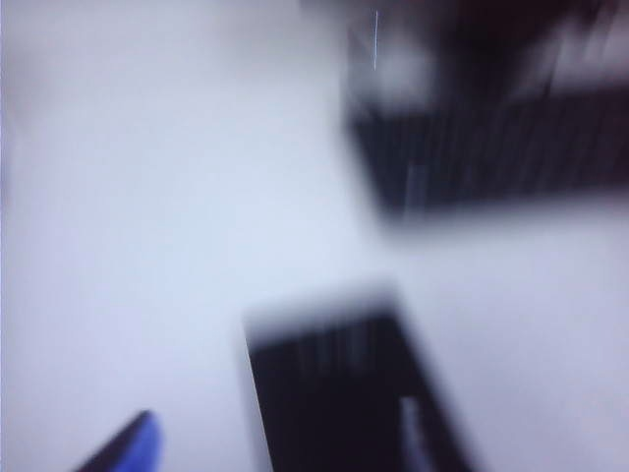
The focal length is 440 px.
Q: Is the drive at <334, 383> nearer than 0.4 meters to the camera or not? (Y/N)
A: Y
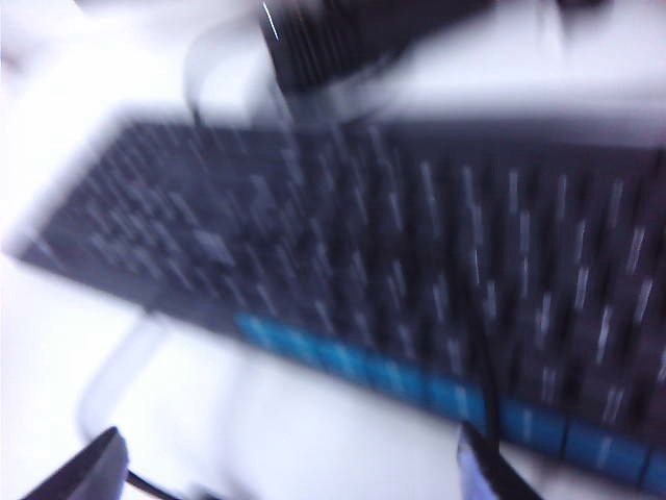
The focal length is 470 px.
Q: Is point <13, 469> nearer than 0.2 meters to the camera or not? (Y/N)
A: N
